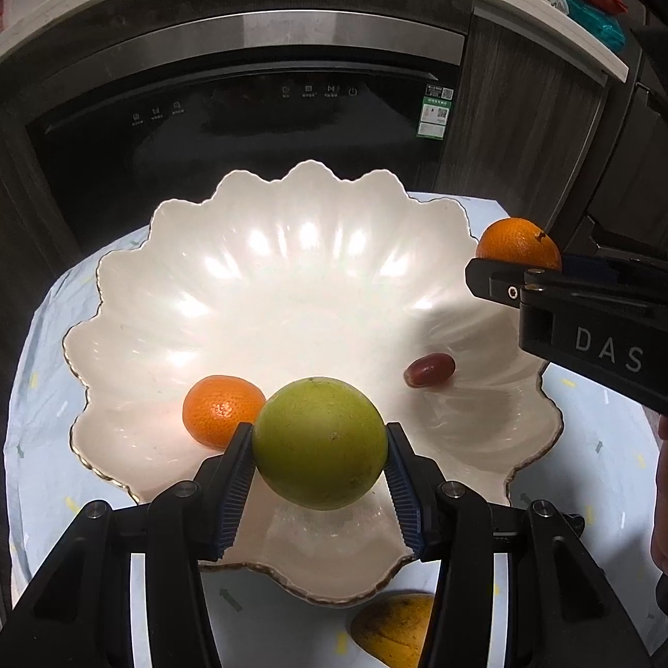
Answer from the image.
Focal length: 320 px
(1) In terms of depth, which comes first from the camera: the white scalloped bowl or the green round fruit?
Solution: green round fruit
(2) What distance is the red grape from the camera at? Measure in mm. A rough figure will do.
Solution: 187
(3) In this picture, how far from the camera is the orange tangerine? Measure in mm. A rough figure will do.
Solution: 143
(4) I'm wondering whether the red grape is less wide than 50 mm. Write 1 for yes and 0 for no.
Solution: 1
